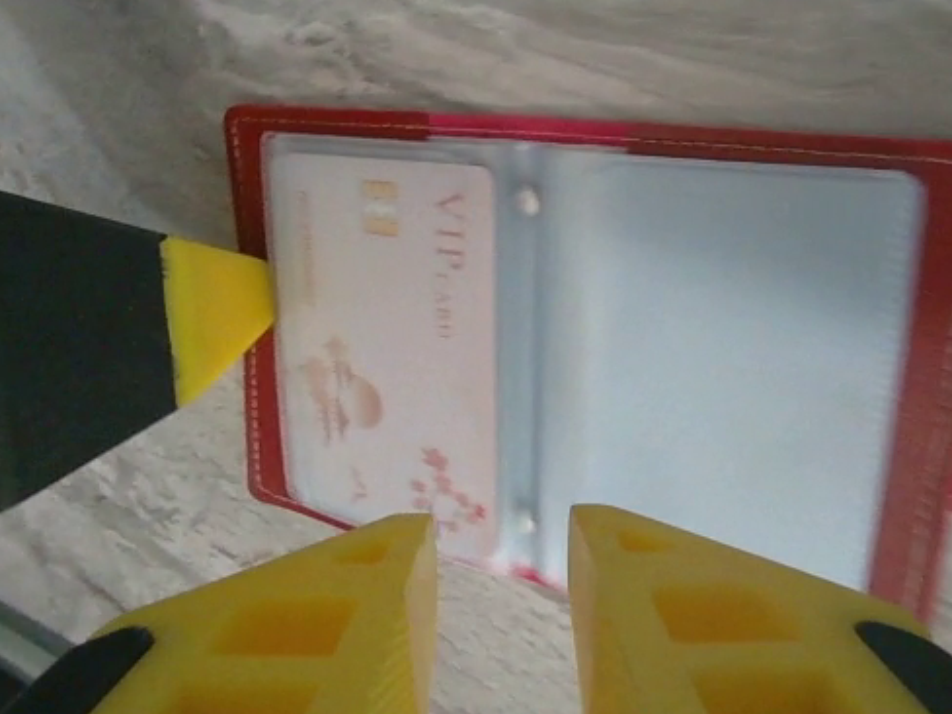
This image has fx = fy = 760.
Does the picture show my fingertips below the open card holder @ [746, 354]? Yes.
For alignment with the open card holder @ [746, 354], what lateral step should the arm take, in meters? 0.043 meters to the right, roughly.
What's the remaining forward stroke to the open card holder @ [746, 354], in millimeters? Estimated 44 millimeters.
